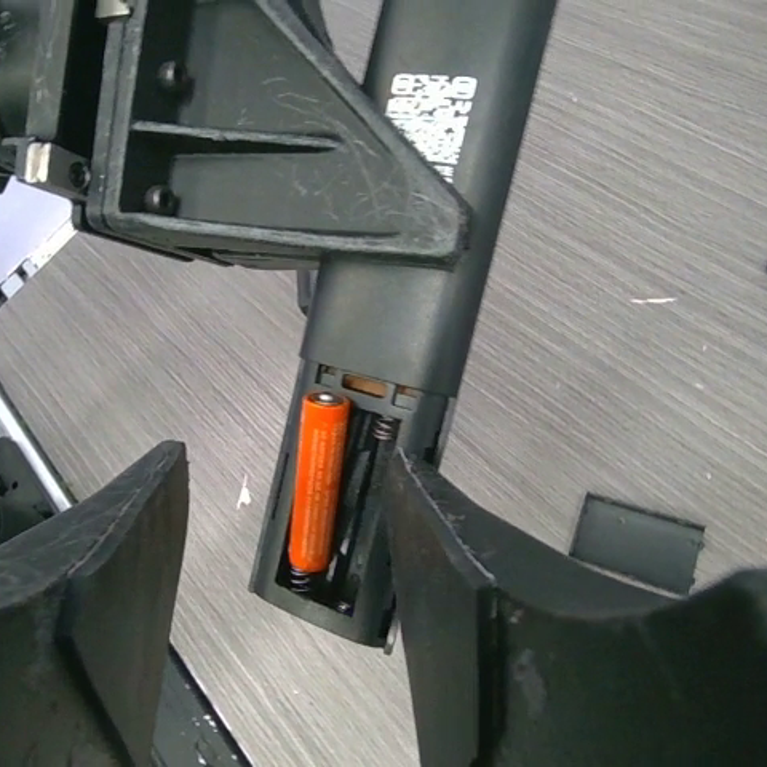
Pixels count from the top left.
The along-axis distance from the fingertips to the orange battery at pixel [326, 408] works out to 0.9 centimeters.
